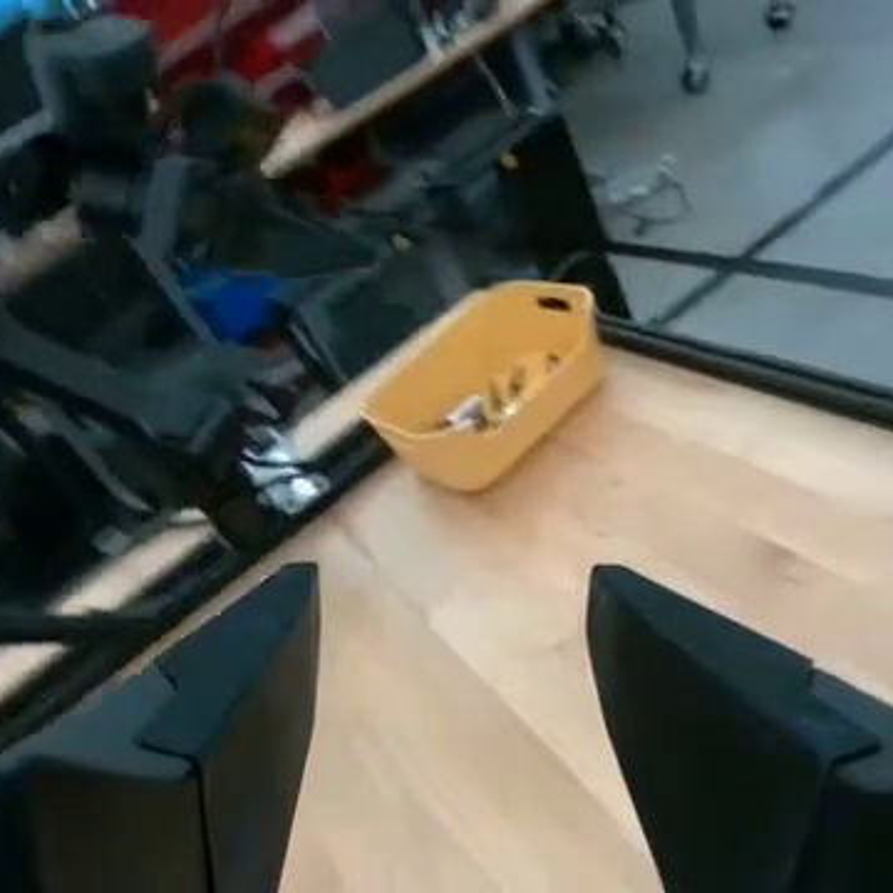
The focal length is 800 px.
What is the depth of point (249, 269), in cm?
48.5
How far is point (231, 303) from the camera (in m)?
2.895
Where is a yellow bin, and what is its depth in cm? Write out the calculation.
Location: (519, 331)
Opposite edges: (405, 463), (587, 290)
Size in the image = sqrt((587 - 405)**2 + (463 - 290)**2) = 251 px
Real size ~ 22.4 cm
Distance = focal length * real size / size in the image = 800 * 22.4 / 251 = 71.4 cm
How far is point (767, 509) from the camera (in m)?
0.515
